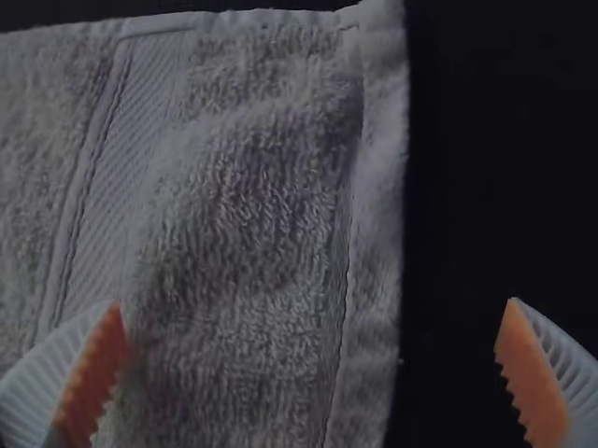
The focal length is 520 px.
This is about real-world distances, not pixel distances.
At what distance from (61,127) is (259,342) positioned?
0.290 feet

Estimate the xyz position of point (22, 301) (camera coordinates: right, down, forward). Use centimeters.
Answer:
(-7.7, 1.8, 11.9)

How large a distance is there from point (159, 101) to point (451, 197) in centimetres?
8.6

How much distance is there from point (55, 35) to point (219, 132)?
3.36 inches

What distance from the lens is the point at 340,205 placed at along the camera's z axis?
12.6 centimetres

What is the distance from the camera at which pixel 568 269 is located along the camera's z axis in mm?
124

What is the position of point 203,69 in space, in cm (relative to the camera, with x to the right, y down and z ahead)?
(-3.0, -4.8, 14.1)

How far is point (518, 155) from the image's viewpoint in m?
0.136

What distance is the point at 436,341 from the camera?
119 mm

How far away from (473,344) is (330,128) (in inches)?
2.62

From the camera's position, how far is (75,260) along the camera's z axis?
0.404 feet

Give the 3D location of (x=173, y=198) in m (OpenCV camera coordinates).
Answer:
(-0.033, -0.009, 0.124)

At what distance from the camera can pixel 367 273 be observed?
0.120 meters

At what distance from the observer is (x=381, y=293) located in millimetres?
118

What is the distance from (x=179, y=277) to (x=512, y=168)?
0.094 meters

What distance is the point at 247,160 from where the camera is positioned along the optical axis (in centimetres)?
12.8

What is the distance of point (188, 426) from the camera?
0.108m

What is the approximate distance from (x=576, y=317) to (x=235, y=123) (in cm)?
10.6
